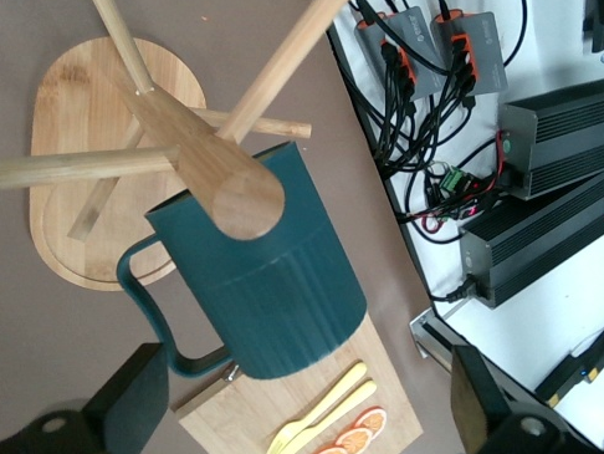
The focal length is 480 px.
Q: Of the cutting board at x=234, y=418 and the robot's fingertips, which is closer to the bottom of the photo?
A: the cutting board at x=234, y=418
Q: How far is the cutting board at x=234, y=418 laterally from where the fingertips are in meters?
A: left 0.109
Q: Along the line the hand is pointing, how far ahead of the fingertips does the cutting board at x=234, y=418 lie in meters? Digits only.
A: 0.356
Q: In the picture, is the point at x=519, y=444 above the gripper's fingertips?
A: no
